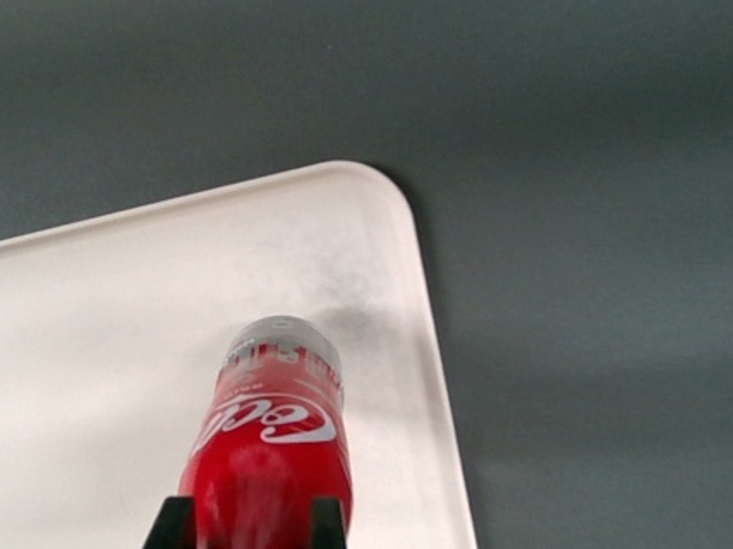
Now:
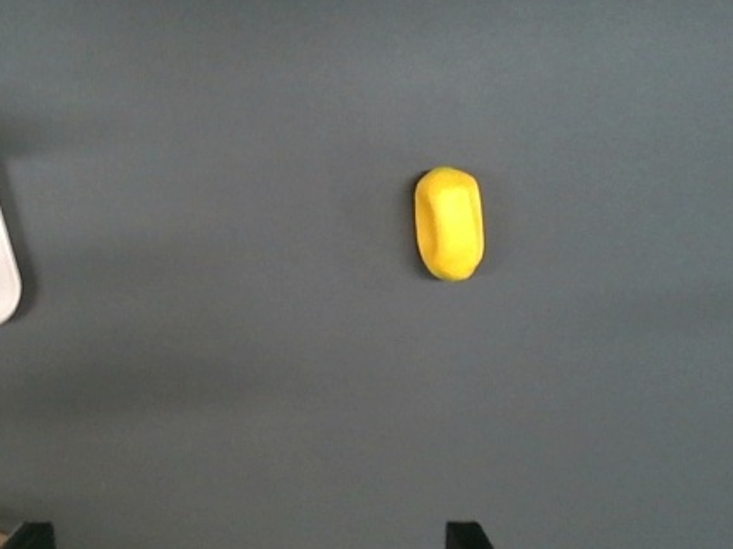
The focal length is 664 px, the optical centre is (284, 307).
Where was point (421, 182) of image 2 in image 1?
out of view
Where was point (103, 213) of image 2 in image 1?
[621, 510]
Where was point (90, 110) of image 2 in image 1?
[615, 364]
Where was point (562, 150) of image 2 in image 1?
out of view
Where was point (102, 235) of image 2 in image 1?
[615, 542]
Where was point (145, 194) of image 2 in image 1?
[692, 482]
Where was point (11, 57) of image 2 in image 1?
[499, 294]
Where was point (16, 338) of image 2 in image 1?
out of view
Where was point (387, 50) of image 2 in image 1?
out of view
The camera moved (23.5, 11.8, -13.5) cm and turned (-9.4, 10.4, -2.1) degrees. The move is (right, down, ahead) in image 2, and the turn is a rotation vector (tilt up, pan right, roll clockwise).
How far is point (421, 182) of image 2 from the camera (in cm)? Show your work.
Same point in image 1: out of view, so can't triangulate
Depth ≈ 46.6 cm
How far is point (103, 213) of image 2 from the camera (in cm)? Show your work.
Same point in image 1: (621, 510)
Lens distortion: small
With the camera's turn undone = (621, 510) rotated by (9.4, -10.4, 2.1) degrees = (467, 395)
Shift in x = 467 − 103 = 364 px
Pixels from centre = 467 − 284 = 183 px
Depth = (focal length × move right − pixels from centre × move ahead) ÷ shift = (664 × 23.5 − 183 × (-13.5)) ÷ 364 = (15604 − (-2470.5)) ÷ 364 = 18074.5 ÷ 364 = 49.7 cm
